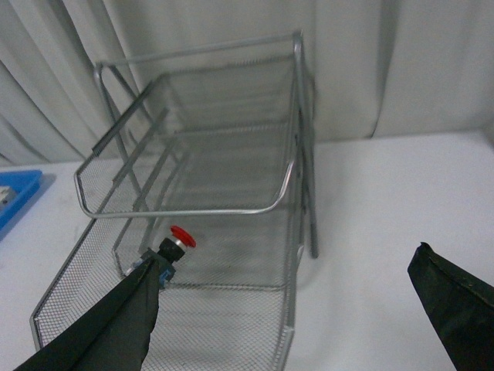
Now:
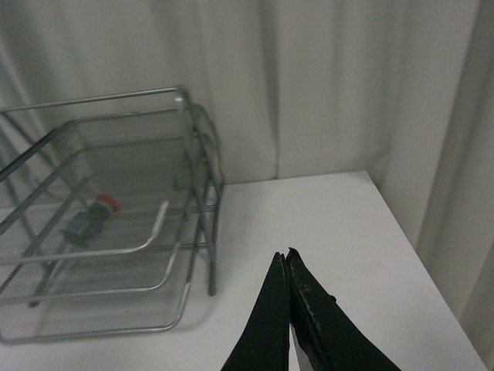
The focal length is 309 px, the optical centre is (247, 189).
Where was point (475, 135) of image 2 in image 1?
out of view
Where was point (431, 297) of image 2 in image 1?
out of view
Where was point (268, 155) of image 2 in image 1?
[369, 112]
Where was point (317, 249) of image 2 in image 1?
[427, 217]
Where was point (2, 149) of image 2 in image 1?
[102, 104]
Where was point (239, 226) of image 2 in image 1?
[336, 188]
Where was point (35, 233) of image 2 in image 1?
[140, 188]
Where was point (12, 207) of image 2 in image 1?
[122, 161]
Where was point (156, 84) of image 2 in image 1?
[255, 32]
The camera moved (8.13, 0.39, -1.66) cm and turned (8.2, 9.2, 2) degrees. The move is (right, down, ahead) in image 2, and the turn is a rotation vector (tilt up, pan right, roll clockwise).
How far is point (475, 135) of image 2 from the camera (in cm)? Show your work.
Match in image 1: out of view, so can't triangulate
Depth by eye ≈ 56.7 cm
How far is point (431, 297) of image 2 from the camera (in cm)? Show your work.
Match in image 1: out of view, so can't triangulate
Depth by eye ≈ 40.5 cm
